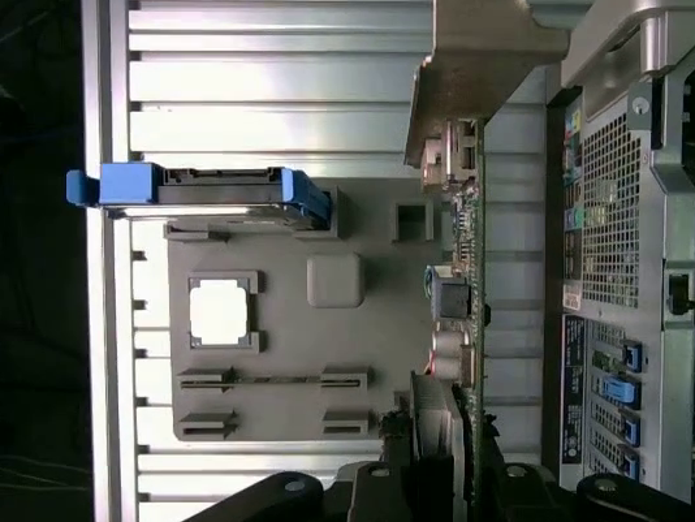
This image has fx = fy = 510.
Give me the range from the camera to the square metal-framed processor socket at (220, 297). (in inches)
Maybe 15.5 in.

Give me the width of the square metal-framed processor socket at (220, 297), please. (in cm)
I'd put it at 4.9 cm.

